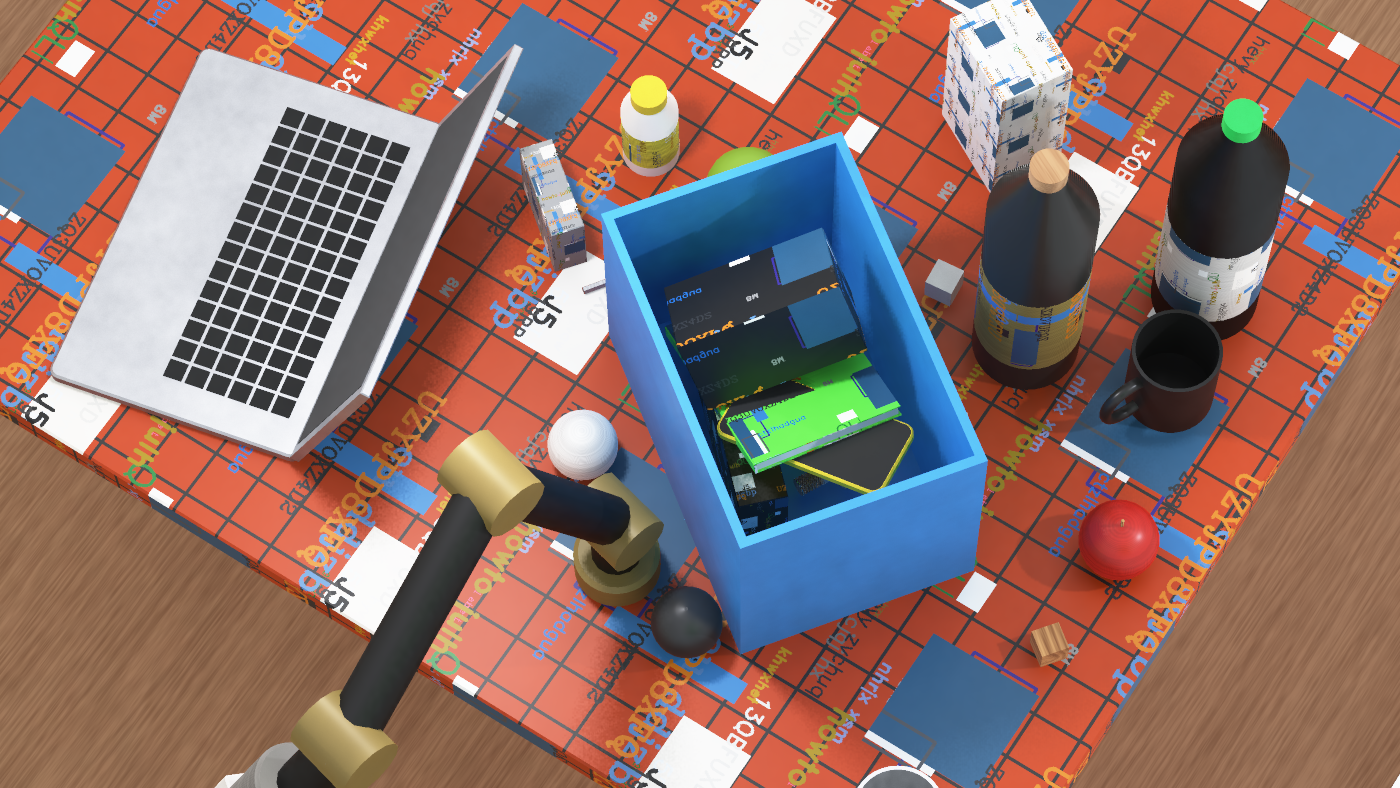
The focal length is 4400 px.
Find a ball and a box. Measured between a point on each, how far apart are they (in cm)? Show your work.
Ball: pixel (582, 444), depth ≈ 350.4 cm
Box: pixel (553, 205), depth ≈ 357.8 cm
Gap in the image plane ≈ 19.5 cm
Depth gap = 357.8 - 350.4 = 7.4 cm
Total distance = √(gap in the image plane² + depth gap²) = √(19.5² + 7.4²) = 20.9 cm
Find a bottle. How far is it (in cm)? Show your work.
Pixel: (650, 127)
Edge pixels: (621, 126), (678, 126)
Span in pixels = 678 - 621 = 57 px
Real span ≈ 4.7 cm
Distance = focal length · real span / span in pixels = 4400 · 4.7 / 57 = 362.8 cm
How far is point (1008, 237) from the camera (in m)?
3.37
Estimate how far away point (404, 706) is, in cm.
426.2
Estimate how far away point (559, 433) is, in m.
3.51
